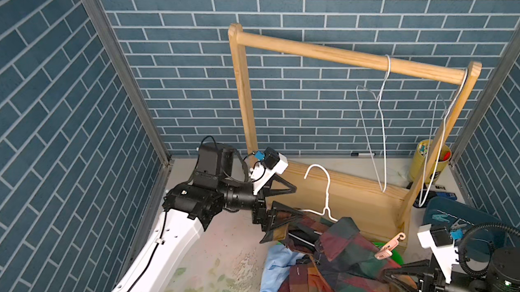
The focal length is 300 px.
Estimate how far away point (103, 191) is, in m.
0.873
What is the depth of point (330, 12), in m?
0.845
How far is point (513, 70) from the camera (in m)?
0.942
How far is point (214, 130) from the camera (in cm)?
116.6
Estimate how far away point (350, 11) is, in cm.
84.2
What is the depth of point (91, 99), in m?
0.825
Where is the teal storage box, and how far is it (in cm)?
(494, 227), 98.5 cm
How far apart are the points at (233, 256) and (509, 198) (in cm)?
88.7
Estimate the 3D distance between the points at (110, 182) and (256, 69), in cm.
57.3
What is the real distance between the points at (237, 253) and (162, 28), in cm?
70.8
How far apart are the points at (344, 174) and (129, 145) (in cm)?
75.9
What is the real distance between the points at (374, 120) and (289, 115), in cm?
32.0
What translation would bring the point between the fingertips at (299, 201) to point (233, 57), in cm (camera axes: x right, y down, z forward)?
-15.7, -34.2, 7.1
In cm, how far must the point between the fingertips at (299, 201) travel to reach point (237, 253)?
40.6
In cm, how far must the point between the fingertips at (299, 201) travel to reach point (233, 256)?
41.4
